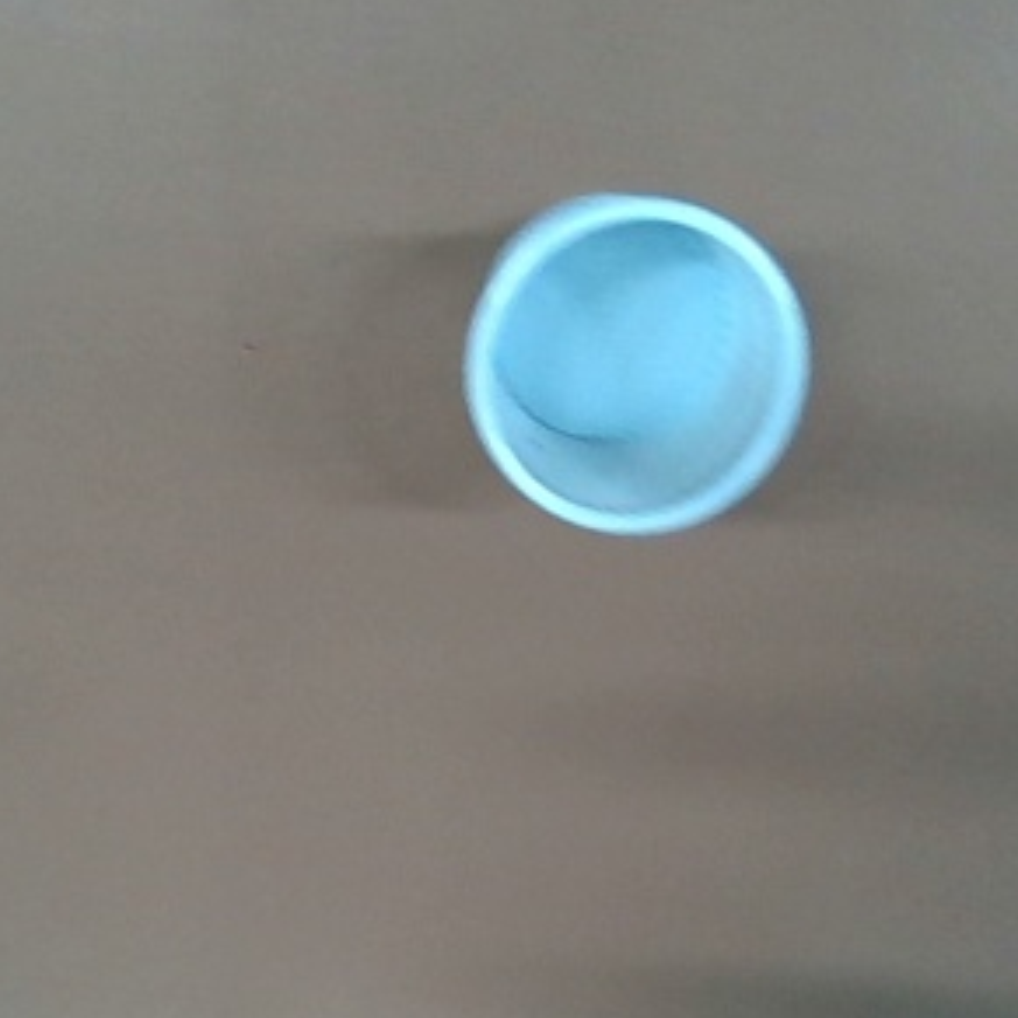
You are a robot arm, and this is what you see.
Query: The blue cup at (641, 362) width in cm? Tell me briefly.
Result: It's about 9.5cm across.
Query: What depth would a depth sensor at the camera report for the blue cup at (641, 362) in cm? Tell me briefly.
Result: The depth is 45.6cm.
